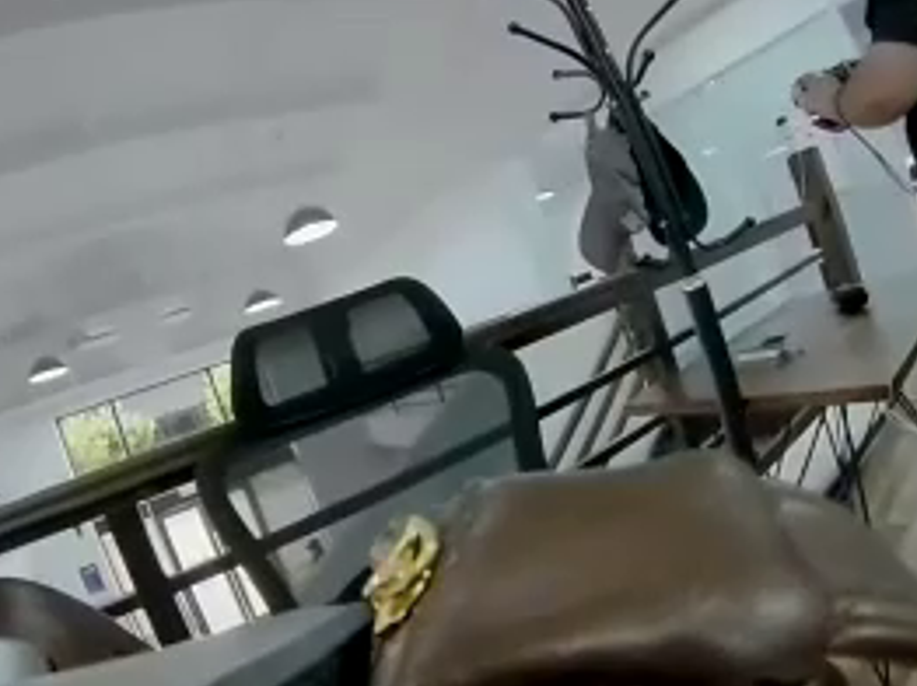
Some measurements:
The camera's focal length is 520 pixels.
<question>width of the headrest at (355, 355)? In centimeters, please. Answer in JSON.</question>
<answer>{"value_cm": 17.2}</answer>
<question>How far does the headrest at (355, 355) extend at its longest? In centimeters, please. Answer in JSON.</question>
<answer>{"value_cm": 34.6}</answer>
